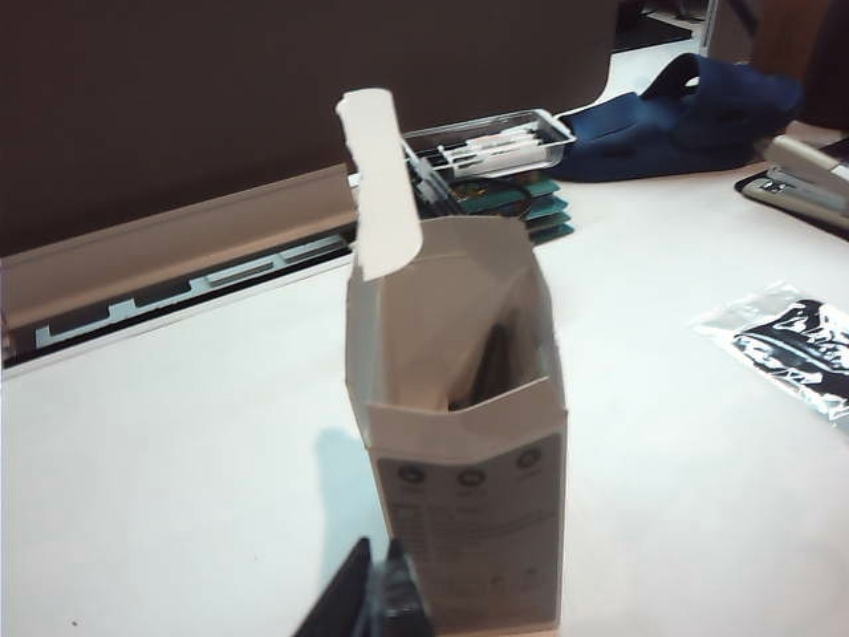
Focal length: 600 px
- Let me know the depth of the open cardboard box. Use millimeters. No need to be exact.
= 363
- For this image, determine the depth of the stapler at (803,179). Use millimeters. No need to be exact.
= 633
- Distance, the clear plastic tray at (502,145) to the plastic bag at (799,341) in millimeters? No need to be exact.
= 348
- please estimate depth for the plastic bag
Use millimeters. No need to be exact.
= 494
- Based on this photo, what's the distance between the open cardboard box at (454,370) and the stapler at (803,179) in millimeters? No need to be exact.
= 493
